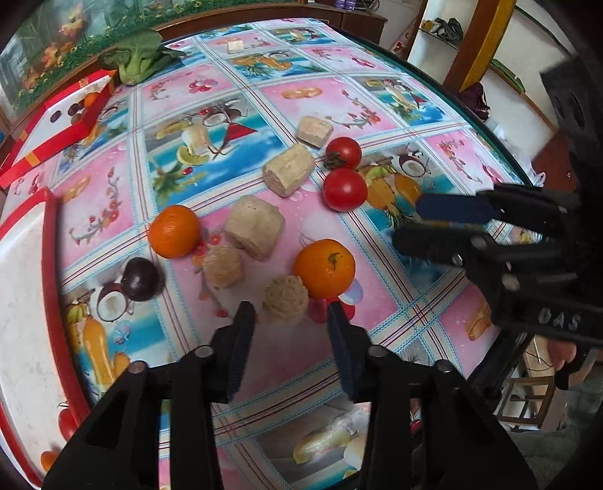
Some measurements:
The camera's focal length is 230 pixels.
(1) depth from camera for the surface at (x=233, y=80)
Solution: 24.4 cm
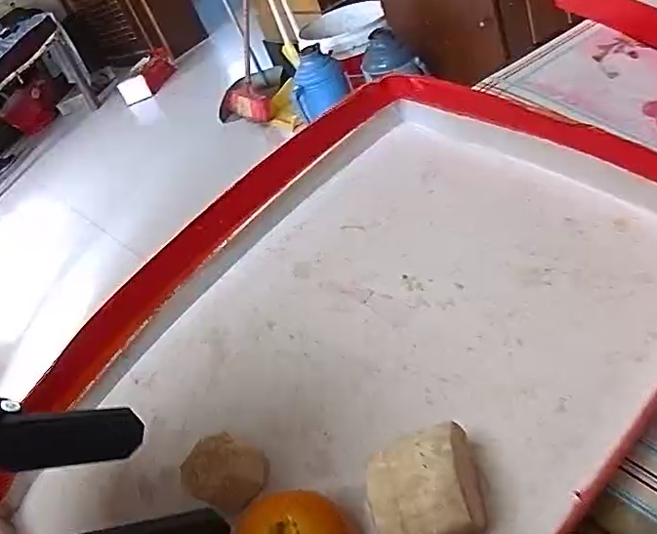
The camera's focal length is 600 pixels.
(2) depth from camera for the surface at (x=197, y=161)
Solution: 222.1 cm
